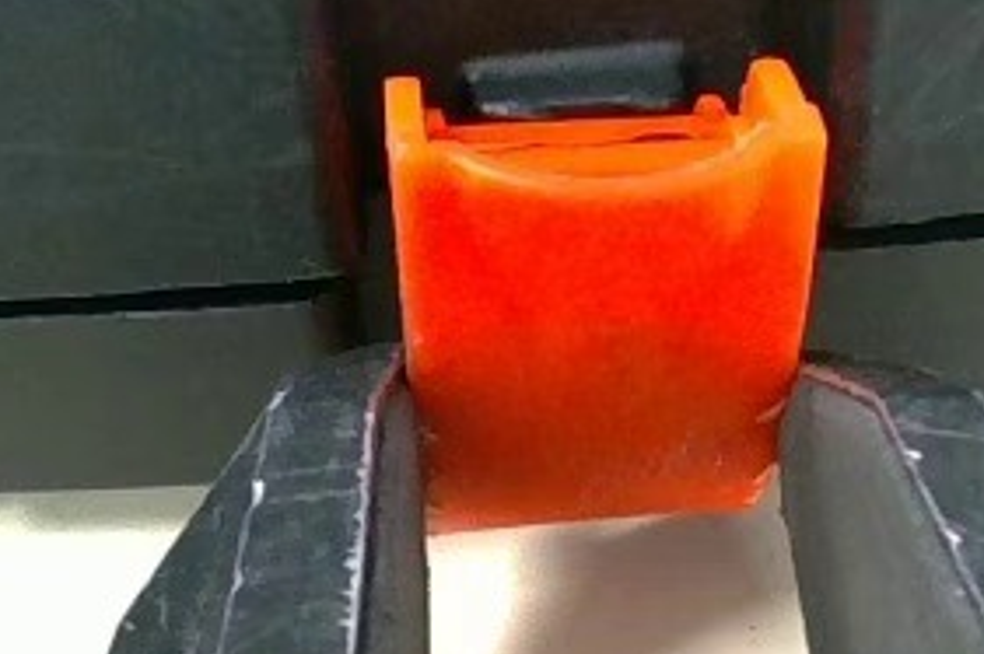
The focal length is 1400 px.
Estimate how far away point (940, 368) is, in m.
0.116
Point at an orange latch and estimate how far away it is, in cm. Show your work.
Location: (607, 271)
Edges: (406, 305), (811, 278)
Size in the image = sqrt((811 - 406)^2 + (305 - 278)^2) = 406 px
Physical size: about 2.8 cm
Depth = focal length * physical size / size in the image = 1400 * 2.8 / 406 = 9.7 cm
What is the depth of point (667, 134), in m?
0.096
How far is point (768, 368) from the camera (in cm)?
10.1
